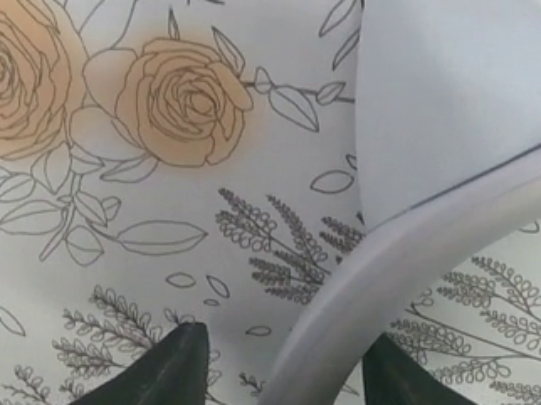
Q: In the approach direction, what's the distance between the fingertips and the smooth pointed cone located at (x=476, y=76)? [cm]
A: 0.7 centimeters
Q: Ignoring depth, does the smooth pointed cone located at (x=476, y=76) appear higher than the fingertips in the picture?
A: yes
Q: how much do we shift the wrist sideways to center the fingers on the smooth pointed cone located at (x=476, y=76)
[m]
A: right: 0.031 meters
